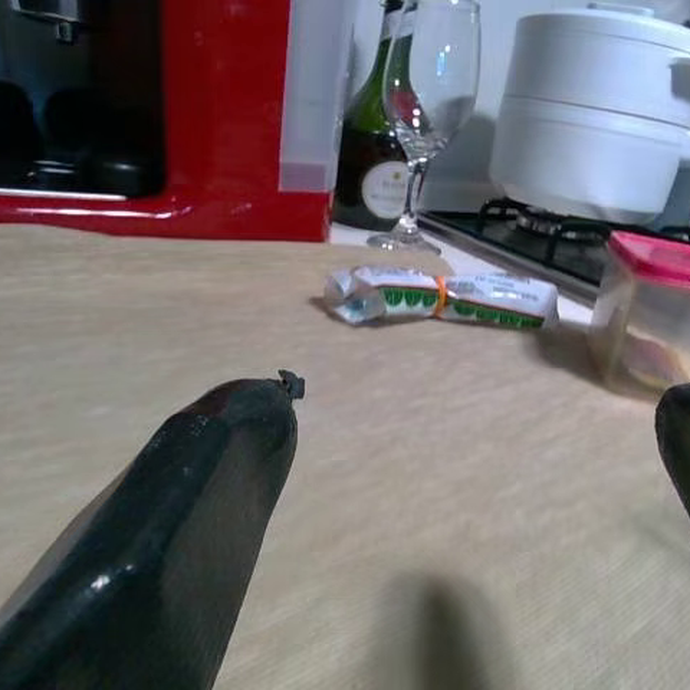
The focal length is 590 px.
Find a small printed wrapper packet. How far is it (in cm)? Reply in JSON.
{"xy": [364, 293], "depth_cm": 31.5}
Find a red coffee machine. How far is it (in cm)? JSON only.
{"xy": [170, 118], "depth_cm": 33.0}
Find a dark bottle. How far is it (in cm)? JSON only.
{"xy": [371, 164], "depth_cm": 53.3}
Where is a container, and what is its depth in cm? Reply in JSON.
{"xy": [674, 308], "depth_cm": 27.2}
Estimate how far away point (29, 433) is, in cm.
17.9
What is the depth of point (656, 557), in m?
0.176
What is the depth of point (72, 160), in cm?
40.4
